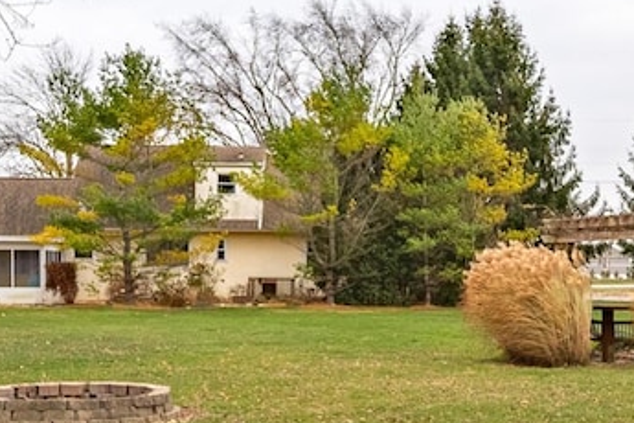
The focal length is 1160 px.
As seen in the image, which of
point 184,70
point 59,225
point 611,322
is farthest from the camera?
point 184,70

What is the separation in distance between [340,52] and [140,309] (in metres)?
16.2

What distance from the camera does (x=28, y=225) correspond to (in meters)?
36.4

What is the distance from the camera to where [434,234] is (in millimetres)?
33507

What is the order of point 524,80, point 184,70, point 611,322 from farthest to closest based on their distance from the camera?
point 184,70
point 524,80
point 611,322

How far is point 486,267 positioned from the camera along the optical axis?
1556 cm

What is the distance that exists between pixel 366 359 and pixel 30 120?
104 ft

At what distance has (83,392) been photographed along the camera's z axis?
10954 millimetres

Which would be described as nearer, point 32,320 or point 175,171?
point 32,320

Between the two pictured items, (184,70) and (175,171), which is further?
(184,70)

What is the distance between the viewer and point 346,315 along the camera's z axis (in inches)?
1145

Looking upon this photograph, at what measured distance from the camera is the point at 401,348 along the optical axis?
1813 cm

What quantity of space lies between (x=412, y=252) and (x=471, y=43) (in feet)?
28.7

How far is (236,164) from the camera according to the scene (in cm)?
3560

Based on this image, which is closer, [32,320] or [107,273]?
[32,320]

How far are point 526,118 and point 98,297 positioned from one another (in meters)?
14.3

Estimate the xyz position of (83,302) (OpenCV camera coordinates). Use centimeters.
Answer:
(-689, 269, 3397)

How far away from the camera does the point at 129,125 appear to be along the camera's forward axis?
3054cm

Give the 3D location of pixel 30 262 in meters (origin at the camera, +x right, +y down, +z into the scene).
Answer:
(-9.05, 1.60, 36.26)

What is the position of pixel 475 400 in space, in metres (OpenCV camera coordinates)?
(1.55, 1.86, 11.55)

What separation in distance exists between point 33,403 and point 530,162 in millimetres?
28140

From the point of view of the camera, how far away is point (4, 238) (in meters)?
35.5

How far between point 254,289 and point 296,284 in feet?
4.33
